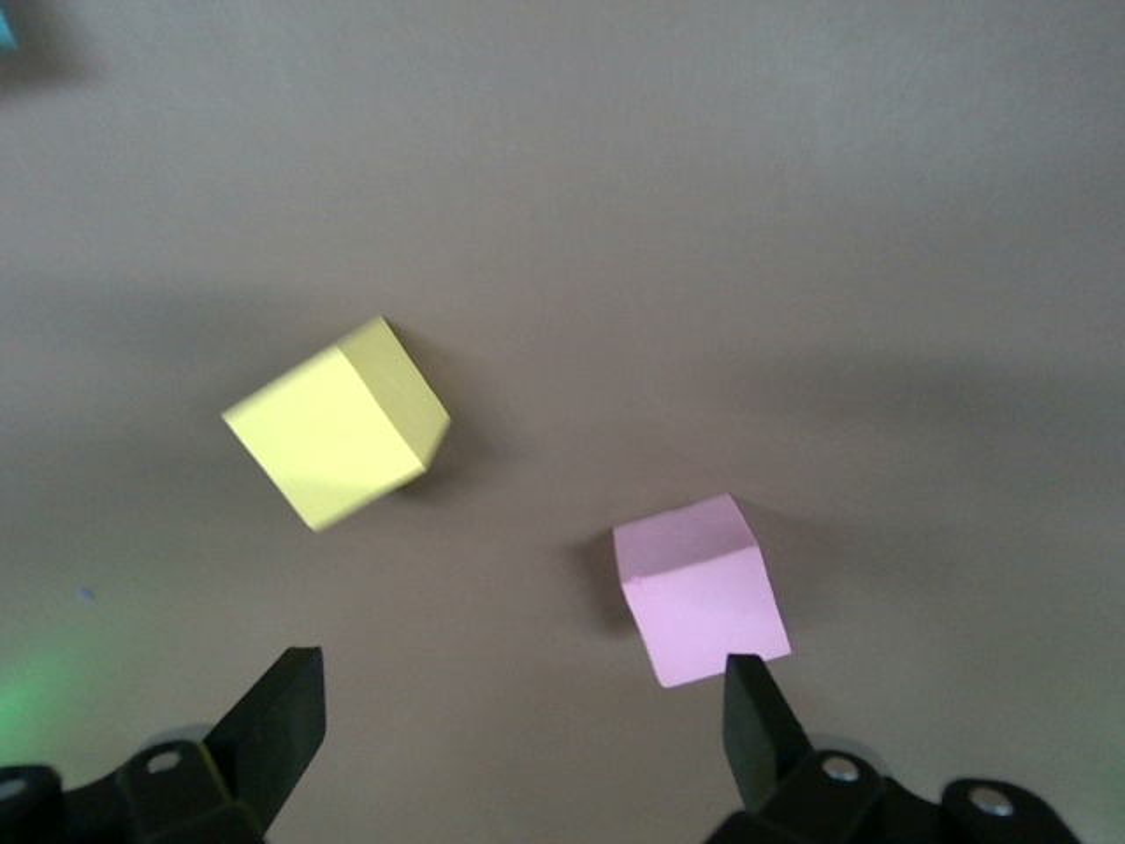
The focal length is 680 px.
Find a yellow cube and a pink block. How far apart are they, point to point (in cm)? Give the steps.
Yellow cube: pixel (348, 426), depth ~ 27.8 cm
Pink block: pixel (693, 575), depth ~ 30.4 cm
Offset in the image plane ~ 16.0 cm
Depth offset = 30.4 - 27.8 = 2.6 cm
Total distance = sqrt(offset in the image plane**2 + depth offset**2) = sqrt(16.0**2 + 2.6**2) = 16.2 cm
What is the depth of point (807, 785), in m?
0.10
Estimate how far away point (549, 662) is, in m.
0.39
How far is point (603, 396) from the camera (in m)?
0.34
